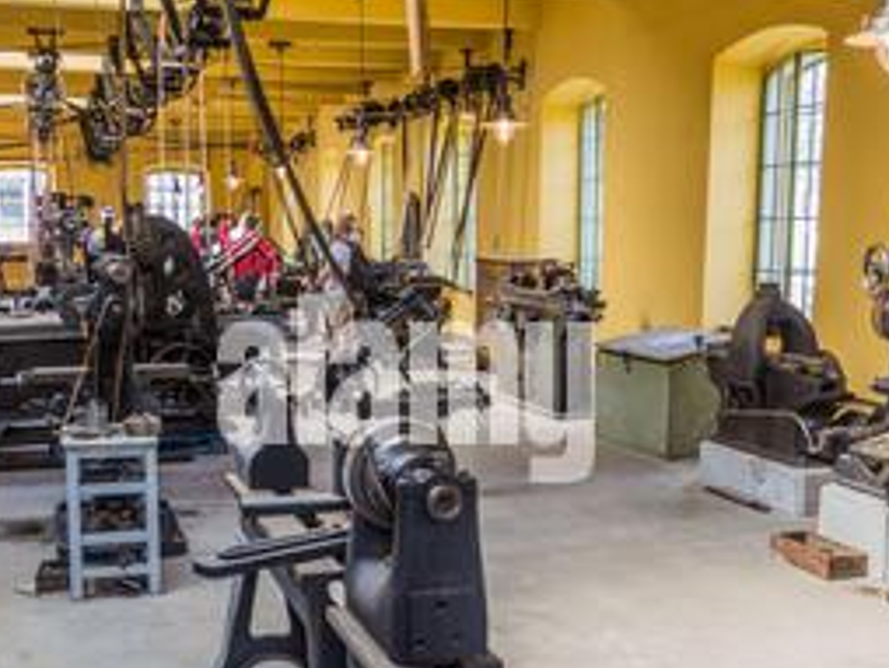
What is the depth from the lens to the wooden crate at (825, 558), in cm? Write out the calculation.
Opposite edges: (772, 538), (865, 575)
Physical size across the view ≈ 37.4 cm
Size in the image = √((865 - 772)² + (575 - 538)²) = 100 px
Focal length ≈ 1220 px
Depth = focal length · physical size / size in the image = 1220 · 37.4 / 100 = 456.3 cm
